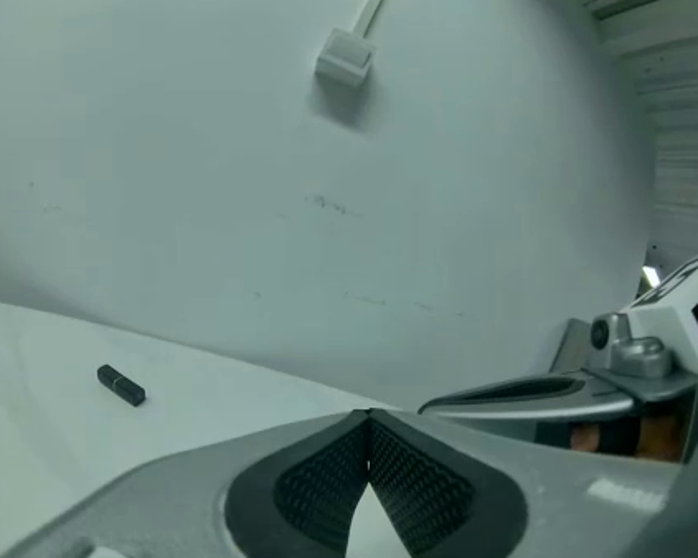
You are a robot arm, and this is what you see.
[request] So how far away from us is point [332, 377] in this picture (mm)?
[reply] 504
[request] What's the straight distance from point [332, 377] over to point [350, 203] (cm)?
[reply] 35.2
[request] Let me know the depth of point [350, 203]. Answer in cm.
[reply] 44.6
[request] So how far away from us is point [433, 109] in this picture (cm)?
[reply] 44.7
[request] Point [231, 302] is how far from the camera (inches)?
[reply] 16.8
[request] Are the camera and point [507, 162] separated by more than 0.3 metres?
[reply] Yes
